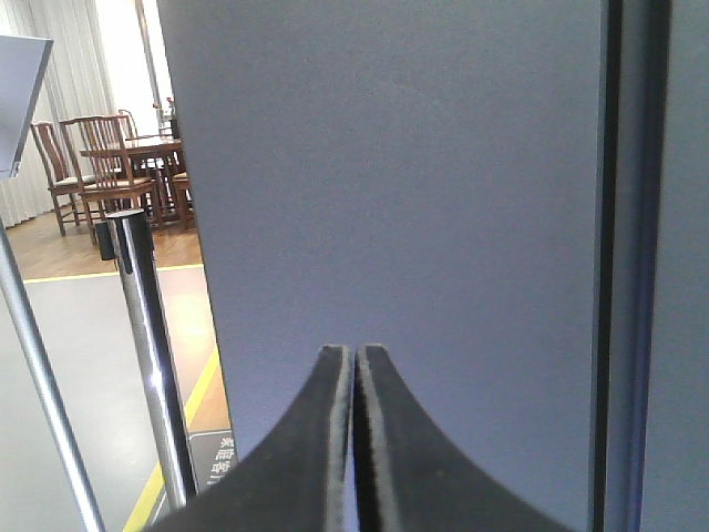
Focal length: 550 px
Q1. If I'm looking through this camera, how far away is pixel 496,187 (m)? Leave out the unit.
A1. 0.479

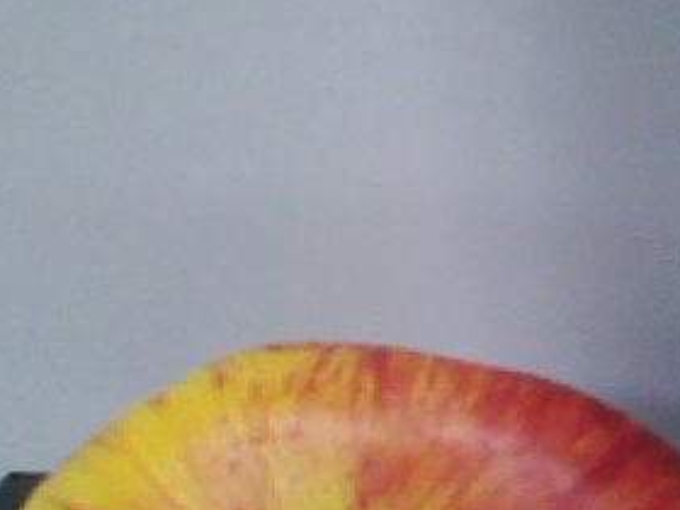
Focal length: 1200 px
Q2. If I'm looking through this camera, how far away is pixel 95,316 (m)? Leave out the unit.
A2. 0.150

